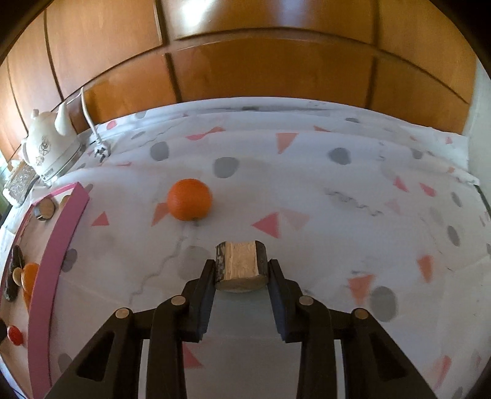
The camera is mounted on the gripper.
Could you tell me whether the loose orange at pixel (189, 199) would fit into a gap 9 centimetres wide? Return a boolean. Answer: true
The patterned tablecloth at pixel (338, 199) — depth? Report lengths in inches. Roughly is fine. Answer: It's 7 inches away.
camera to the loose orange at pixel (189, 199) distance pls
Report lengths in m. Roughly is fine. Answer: The depth is 0.15 metres.
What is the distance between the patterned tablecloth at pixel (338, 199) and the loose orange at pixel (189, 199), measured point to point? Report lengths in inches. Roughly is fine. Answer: My estimate is 5 inches.
